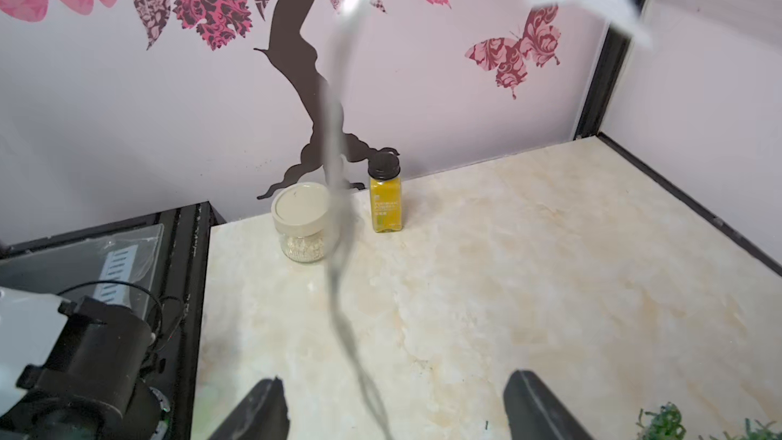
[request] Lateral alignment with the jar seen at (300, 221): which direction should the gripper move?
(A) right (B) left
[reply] (B) left
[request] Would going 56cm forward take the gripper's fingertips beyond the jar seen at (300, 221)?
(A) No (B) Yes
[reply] (B) Yes
